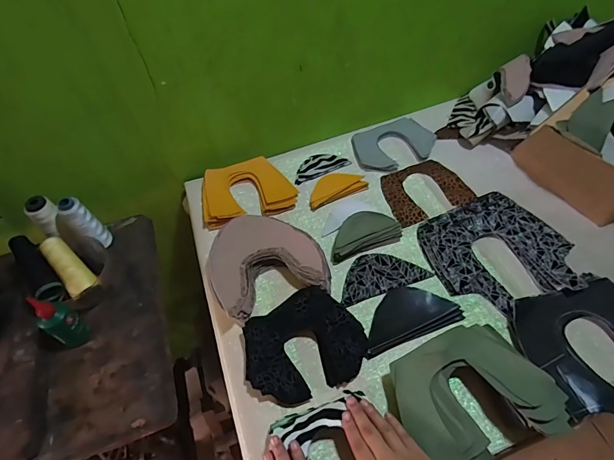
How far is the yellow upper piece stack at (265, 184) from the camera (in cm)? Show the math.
Edge pixels: (202, 214), (298, 190)
Physical span ≈ 18.4 cm
Apparent span = √((298 − 202)² + (214 − 190)²) = 99 px
Focal length ≈ 390 px
Depth = focal length × physical span / apparent span = 390 × 18.4 / 99 = 72.5 cm
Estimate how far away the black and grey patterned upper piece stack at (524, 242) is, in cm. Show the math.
Edge pixels: (447, 290), (565, 237)
Physical span ≈ 20.2 cm
Apparent span = √((565 − 447)² + (290 − 237)²) = 129 px
Depth = focal length × physical span / apparent span = 390 × 20.2 / 129 = 61.1 cm
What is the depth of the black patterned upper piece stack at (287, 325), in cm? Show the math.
Edge pixels: (246, 380), (355, 317)
Physical span ≈ 17.6 cm
Apparent span = √((355 − 246)² + (380 − 317)²) = 126 px
Depth = focal length × physical span / apparent span = 390 × 17.6 / 126 = 54.5 cm
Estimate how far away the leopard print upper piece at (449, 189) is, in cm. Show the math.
Edge pixels: (388, 205), (458, 176)
Physical span ≈ 13.9 cm
Apparent span = √((458 − 388)² + (205 − 176)²) = 76 px
Depth = focal length × physical span / apparent span = 390 × 13.9 / 76 = 71.3 cm
